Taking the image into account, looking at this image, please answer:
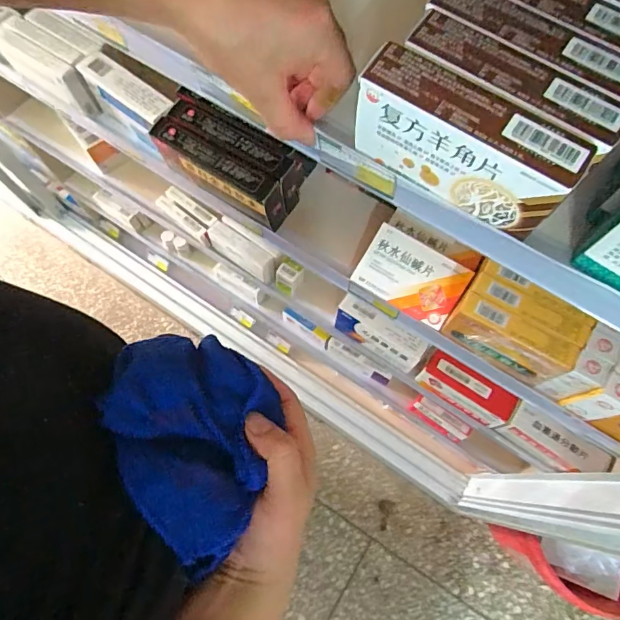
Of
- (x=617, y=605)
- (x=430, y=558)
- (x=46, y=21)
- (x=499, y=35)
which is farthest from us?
(x=430, y=558)

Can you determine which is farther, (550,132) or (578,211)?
(578,211)

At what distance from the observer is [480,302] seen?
458 millimetres

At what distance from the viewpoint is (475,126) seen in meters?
0.27

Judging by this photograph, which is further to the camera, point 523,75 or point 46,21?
point 46,21

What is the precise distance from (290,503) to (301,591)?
0.99m

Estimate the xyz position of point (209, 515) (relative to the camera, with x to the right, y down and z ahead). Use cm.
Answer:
(-6.1, 12.4, 28.4)

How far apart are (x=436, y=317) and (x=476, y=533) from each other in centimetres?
86.4

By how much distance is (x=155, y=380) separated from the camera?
29.0 cm

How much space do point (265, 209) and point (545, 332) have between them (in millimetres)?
313

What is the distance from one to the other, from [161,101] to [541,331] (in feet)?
1.58

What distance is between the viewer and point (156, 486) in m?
0.28

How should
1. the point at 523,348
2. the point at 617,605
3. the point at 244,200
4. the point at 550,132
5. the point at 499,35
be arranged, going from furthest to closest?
the point at 617,605 → the point at 244,200 → the point at 523,348 → the point at 499,35 → the point at 550,132

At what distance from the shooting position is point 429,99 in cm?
27.1

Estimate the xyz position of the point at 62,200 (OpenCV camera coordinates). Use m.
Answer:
(-0.668, -0.296, 1.267)

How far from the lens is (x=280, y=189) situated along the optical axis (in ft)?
1.70

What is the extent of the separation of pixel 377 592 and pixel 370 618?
0.06 metres

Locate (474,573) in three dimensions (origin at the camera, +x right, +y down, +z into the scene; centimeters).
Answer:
(39.2, 62.5, 111.6)

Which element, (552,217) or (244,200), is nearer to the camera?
(552,217)

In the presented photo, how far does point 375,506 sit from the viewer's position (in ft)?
3.85

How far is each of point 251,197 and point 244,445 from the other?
302 mm

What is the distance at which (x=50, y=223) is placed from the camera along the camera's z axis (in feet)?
4.33

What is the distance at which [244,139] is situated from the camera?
1.728 feet
